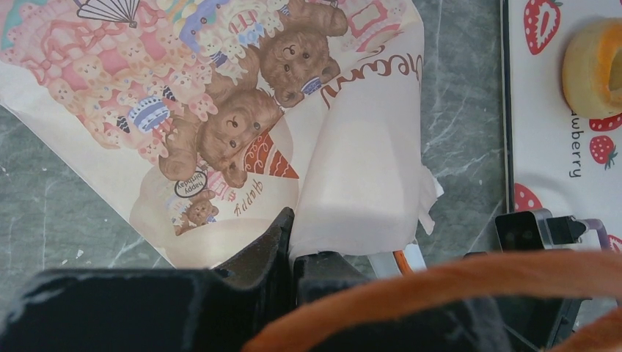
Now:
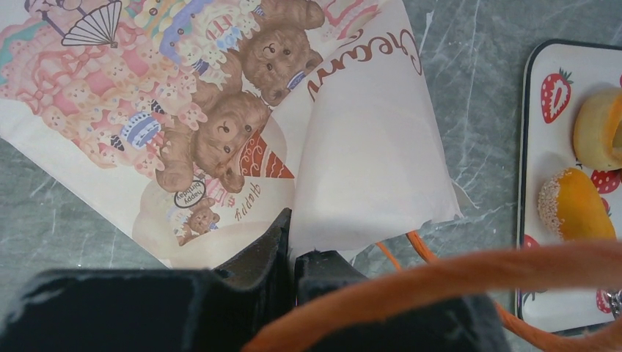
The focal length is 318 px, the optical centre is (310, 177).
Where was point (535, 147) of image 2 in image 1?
[522, 84]
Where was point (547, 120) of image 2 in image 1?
[533, 51]
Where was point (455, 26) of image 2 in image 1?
out of view
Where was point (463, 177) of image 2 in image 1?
[439, 123]
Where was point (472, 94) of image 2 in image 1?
[441, 27]
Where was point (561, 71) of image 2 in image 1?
out of view
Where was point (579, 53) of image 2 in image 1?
out of view
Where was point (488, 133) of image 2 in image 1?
[464, 72]
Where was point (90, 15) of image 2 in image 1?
out of view
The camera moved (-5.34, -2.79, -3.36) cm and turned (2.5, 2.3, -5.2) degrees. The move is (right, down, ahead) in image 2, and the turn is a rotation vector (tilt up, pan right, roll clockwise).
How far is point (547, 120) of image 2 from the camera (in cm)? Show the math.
Match in image 1: (533, 51)
Lens distortion: small
With the camera's turn undone = (533, 51) rotated by (-2.5, -2.3, 5.2) degrees = (521, 89)
Parallax in y = 89 - 120 = -31 px
Pixels from centre = 89 - 177 = -88 px
Depth = (focal length × move down - pixels from centre × move ahead) / parallax = (318 × (-2.79) - (-88) × (-3.36)) / (-31) = (-887.22 - 295.68) / (-31) = -1182.9 / (-31) = 38.2 cm
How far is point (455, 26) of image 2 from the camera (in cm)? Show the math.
Match in image 1: out of view, so can't triangulate
Estimated depth ≈ 34.3 cm
